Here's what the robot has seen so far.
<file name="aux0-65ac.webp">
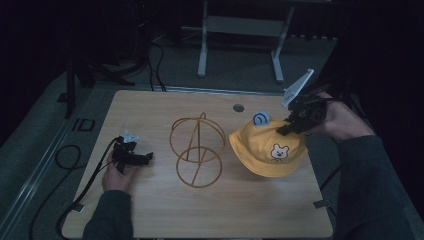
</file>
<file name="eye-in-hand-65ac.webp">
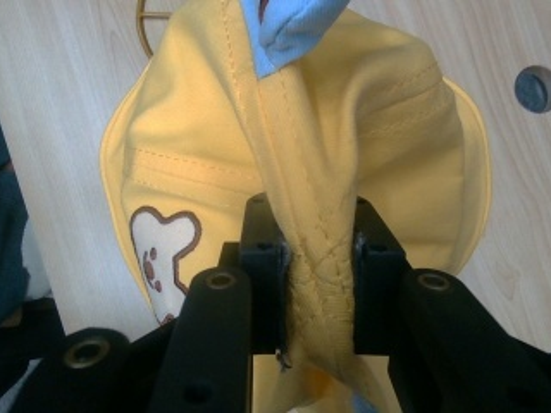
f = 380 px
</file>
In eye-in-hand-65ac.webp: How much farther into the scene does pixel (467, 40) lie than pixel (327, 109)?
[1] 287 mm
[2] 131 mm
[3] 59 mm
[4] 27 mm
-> 1
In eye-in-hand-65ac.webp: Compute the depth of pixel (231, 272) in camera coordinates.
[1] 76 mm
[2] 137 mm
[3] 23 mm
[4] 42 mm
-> 1
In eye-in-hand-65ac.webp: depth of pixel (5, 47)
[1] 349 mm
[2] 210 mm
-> 1
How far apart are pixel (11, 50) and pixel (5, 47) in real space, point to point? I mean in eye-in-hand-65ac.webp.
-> 6 mm
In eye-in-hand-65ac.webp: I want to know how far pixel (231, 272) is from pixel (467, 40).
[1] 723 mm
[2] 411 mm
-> 2
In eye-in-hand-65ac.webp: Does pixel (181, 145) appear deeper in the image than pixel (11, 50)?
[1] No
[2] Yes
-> 1
